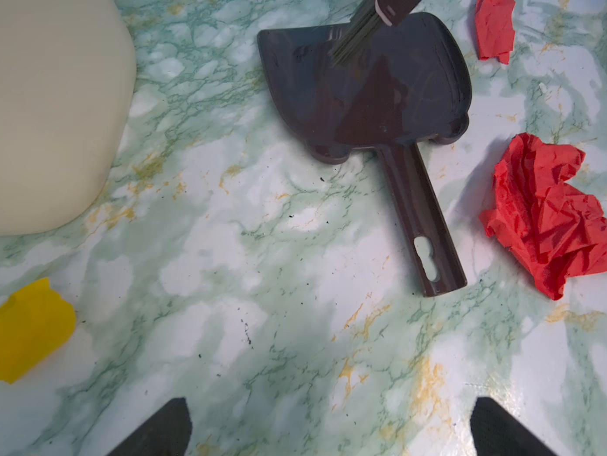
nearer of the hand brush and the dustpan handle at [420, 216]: The hand brush
